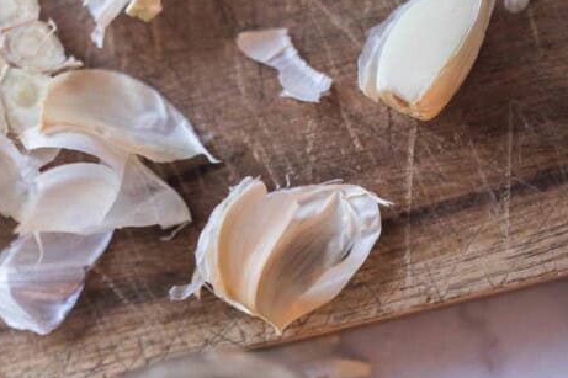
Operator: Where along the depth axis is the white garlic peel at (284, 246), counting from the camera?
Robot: Somewhere near 277 millimeters.
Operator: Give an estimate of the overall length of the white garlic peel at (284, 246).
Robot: Maybe 35 millimeters.
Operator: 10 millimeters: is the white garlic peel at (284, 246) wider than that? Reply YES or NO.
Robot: YES
